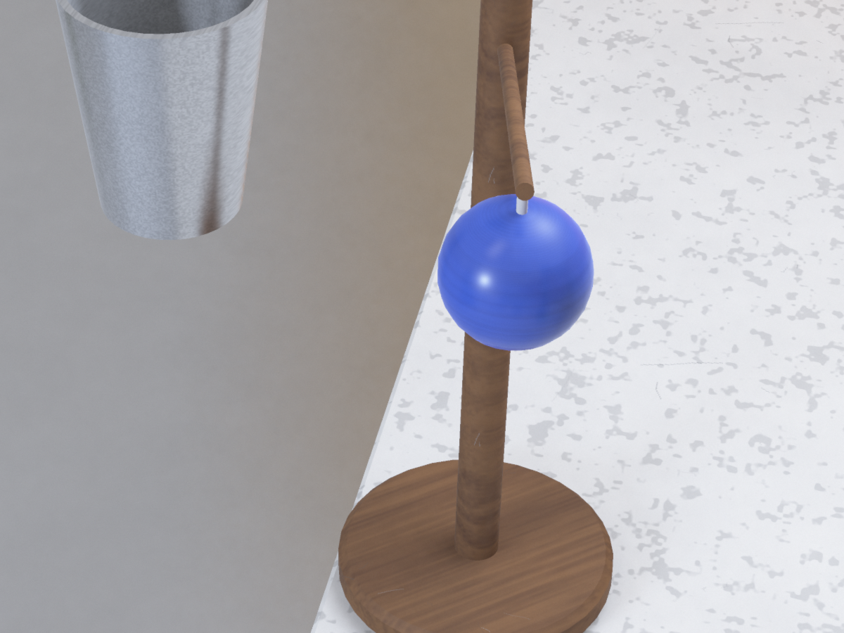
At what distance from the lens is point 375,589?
92.7cm

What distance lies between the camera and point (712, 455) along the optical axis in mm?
1012

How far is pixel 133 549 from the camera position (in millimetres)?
1875

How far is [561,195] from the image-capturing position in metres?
1.15

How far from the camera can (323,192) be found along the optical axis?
88.08 inches

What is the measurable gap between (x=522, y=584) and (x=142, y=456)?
3.463 feet

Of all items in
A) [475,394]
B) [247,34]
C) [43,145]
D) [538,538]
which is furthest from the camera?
[43,145]

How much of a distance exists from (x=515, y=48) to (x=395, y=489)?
0.23 m

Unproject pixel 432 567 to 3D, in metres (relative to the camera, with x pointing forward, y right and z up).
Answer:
(0.937, 0.004, -0.093)

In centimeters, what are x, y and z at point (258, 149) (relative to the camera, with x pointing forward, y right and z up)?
(228.6, -14.8, 15.1)

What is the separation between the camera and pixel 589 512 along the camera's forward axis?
0.96m

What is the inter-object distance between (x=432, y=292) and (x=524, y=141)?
391 mm

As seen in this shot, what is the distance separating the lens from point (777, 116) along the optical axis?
1204 mm

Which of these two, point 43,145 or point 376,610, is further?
point 43,145

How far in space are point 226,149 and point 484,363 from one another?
116 mm

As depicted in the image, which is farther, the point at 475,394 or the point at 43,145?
the point at 43,145

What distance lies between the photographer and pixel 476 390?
2.922ft

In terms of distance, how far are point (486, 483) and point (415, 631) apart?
0.06 m

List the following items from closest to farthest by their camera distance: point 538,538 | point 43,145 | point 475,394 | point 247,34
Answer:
point 247,34, point 475,394, point 538,538, point 43,145

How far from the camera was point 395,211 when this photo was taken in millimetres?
2218

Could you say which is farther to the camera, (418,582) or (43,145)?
(43,145)

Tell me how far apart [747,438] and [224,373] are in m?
1.06

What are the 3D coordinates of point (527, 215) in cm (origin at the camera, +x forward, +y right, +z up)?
(67.7, 2.8, 2.7)
